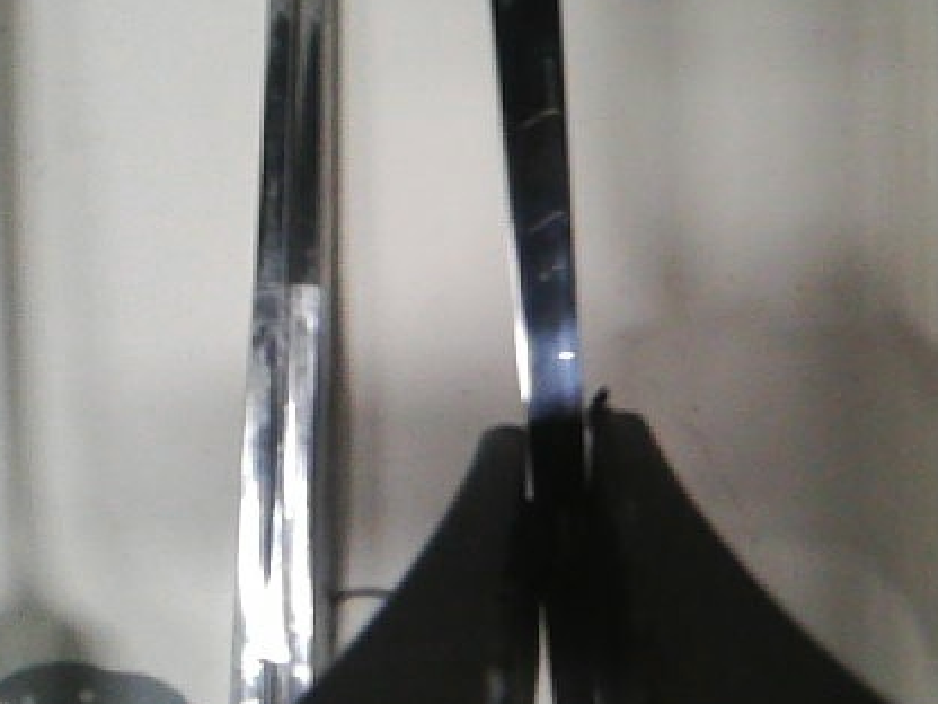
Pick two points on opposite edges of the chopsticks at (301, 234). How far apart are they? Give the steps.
Physical size ≈ 1.1 cm
Opposite edges: (257, 232), (338, 236)
Size in the image = √((338 - 257)² + (236 - 232)²) = 81 px
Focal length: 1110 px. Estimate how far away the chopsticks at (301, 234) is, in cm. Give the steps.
Distance = focal length · physical size / size in the image = 1110 · 1.1 / 81 = 15.1 cm
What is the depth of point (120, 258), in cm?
15.6
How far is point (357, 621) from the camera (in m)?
0.151
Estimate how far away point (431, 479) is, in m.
0.150
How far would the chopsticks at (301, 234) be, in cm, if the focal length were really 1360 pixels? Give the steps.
Distance = focal length · physical size / size in the image = 1360 · 1.1 / 81 = 18.5 cm
